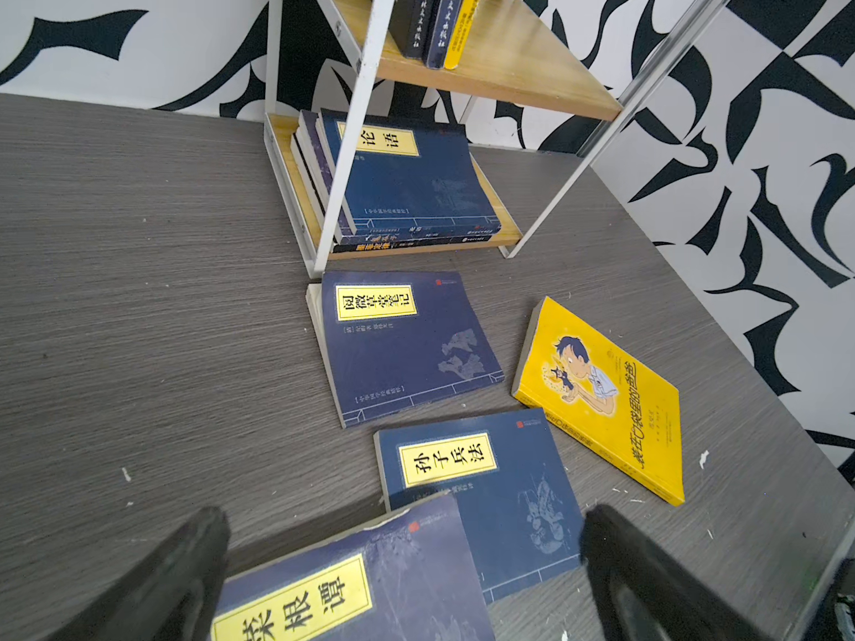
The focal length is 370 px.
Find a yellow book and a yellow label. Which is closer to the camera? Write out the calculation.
Yellow book: pixel (601, 395), depth ≈ 43.5 cm
Yellow label: pixel (280, 620), depth ≈ 22.3 cm
Compare the depths: 22.3 < 43.5
Closer: yellow label
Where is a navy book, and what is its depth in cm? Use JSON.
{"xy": [491, 457], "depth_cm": 34.5}
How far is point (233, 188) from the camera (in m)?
0.404
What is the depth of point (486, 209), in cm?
43.0
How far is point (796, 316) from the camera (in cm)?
62.4
